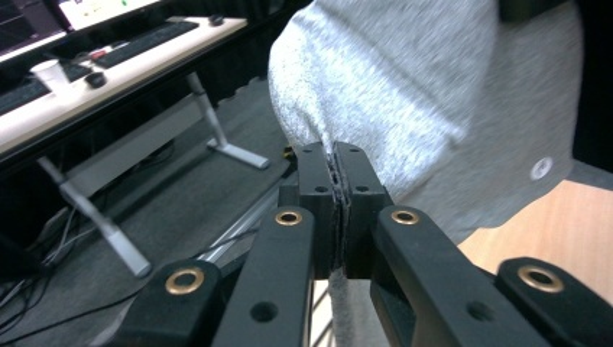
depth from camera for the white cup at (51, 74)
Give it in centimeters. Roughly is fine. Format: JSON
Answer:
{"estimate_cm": 95}
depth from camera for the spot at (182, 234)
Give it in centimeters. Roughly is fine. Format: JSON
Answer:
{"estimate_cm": 144}
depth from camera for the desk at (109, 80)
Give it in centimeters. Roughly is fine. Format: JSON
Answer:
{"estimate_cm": 101}
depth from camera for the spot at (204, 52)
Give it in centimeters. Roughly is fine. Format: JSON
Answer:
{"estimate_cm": 107}
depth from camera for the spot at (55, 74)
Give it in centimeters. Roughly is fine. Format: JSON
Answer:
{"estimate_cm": 96}
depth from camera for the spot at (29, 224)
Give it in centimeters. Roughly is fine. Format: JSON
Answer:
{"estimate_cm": 155}
